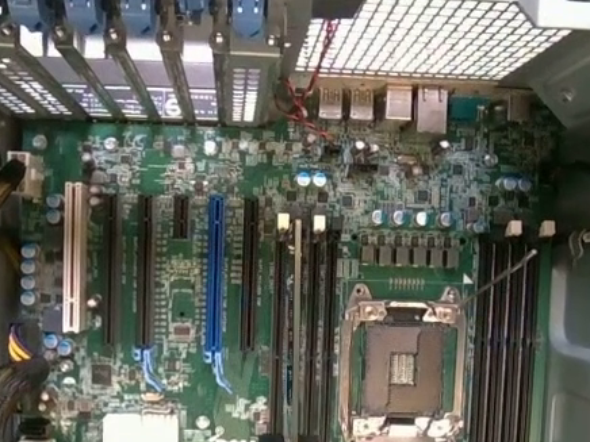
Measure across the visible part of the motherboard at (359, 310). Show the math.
Actual size ≈ 31.9 cm
Edge pixels: (20, 315), (547, 308)
Size in the image = √((547 − 20)² + (315 − 308)²) = 527 px
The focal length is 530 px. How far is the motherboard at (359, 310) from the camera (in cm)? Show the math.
Distance from the camera = focal length × actual size ÷ size in the image = 530 × 31.9 ÷ 527 = 32.1 cm
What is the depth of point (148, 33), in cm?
20.0
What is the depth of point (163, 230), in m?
0.316
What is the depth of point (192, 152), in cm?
31.5
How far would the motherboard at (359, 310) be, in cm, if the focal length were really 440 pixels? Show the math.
Distance from the camera = focal length × actual size ÷ size in the image = 440 × 31.9 ÷ 527 = 26.6 cm
